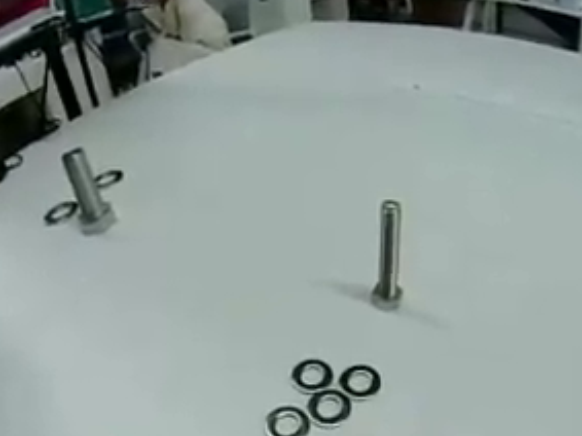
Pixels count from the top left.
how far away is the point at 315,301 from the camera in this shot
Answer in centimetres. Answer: 24.0 centimetres
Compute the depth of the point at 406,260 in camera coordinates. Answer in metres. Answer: 0.262 metres
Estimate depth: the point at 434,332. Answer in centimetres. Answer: 21.2 centimetres
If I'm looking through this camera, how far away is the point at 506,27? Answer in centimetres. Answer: 391.4 centimetres
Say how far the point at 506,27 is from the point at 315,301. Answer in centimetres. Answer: 482.9 centimetres
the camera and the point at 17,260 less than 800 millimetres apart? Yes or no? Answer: yes
